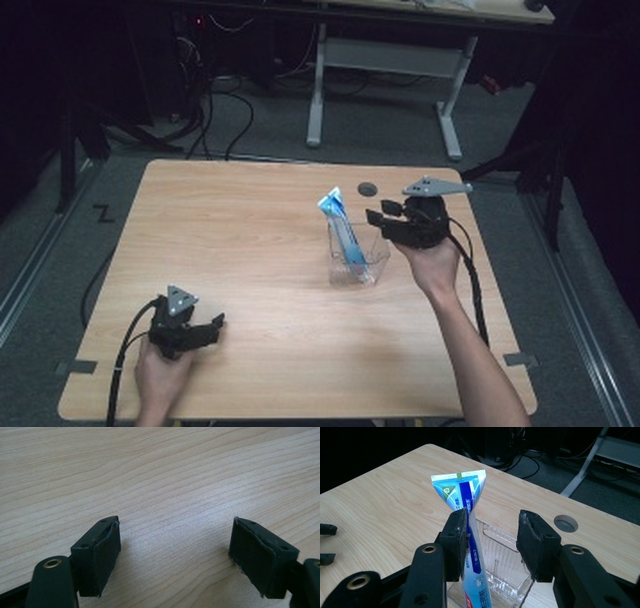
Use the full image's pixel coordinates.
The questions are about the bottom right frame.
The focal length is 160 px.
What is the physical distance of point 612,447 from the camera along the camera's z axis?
1191 mm

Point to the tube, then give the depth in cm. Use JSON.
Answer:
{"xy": [461, 489], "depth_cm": 17.0}

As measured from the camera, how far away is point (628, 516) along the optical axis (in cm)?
119.3

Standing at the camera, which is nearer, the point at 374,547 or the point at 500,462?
the point at 374,547

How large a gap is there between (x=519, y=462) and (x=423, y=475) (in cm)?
139.2

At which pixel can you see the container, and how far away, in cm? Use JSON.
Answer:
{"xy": [505, 559], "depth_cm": 22.9}

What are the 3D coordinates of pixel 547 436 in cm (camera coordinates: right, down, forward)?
(62.1, -74.3, 148.0)

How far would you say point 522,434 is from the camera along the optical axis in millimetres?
1640

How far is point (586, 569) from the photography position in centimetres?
5.9

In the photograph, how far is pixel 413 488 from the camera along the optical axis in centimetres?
44.0

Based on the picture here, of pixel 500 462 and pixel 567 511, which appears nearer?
pixel 567 511

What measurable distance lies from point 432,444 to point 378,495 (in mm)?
296

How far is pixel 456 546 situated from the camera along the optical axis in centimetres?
7.7

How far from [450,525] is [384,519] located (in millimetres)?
345

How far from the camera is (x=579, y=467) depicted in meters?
1.59

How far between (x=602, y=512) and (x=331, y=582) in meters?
0.56

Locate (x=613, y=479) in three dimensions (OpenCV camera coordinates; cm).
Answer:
(122.1, -35.2, 148.0)

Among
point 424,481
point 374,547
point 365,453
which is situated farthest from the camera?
point 365,453

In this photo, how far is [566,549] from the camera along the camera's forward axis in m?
0.07
